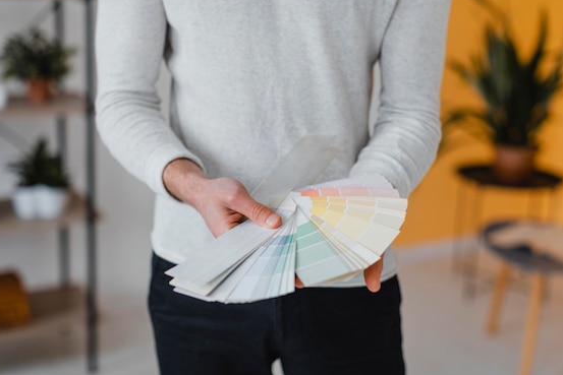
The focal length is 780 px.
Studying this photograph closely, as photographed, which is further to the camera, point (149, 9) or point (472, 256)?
point (472, 256)

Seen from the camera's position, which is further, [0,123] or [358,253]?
[0,123]

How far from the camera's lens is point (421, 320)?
3.11 m

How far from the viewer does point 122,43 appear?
1.06 metres

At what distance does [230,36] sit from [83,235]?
2028mm

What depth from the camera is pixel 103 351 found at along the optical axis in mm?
2811

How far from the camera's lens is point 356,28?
1.07 m

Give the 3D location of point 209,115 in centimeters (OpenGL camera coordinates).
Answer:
(-10, 10, -109)

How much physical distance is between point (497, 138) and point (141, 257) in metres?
1.50

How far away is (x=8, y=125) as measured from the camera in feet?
8.88

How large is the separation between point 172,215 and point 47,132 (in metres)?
1.78

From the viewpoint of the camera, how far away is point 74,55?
2.65 meters

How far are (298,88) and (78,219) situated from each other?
160cm

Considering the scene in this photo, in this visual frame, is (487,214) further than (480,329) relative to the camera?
Yes

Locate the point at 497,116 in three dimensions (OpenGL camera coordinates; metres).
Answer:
(0.86, 0.29, -3.11)

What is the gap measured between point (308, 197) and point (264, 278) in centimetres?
13

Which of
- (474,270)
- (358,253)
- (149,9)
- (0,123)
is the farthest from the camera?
(474,270)

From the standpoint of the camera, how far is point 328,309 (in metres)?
1.09

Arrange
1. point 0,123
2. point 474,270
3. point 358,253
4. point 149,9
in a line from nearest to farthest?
point 358,253, point 149,9, point 0,123, point 474,270

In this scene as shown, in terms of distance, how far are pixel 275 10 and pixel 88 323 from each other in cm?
188

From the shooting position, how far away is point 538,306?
2.51 metres

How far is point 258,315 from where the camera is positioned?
1069 mm

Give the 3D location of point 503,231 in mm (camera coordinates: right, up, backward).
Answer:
(768, -152, -2691)
